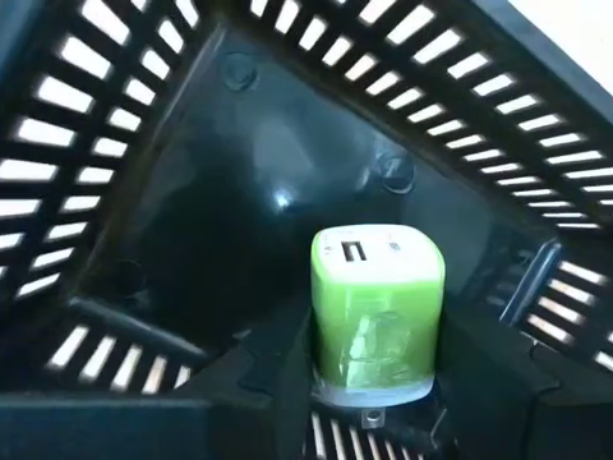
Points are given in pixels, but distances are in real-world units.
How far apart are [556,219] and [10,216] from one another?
0.138m

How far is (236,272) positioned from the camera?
0.119 meters

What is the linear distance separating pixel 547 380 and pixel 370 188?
7.4 centimetres

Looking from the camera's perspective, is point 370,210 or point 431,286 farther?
point 370,210

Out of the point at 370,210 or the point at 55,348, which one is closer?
the point at 55,348

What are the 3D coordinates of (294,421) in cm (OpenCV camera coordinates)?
(-0.2, 3.4, 7.4)

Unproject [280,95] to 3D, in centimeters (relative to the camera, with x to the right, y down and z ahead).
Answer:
(-0.7, -3.6, 11.2)

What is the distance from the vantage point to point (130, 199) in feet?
0.362

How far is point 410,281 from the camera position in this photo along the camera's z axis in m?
0.082

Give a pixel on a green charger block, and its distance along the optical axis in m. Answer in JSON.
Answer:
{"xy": [376, 307], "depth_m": 0.083}

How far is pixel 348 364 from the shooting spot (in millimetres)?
87

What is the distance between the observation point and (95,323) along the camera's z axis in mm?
113

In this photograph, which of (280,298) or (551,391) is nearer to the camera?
(551,391)

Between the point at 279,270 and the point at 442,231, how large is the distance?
5.3 cm

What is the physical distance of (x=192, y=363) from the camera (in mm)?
122

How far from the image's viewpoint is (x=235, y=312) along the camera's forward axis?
122 mm

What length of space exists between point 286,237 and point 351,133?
1.37 inches

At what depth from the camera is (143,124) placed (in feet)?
0.339
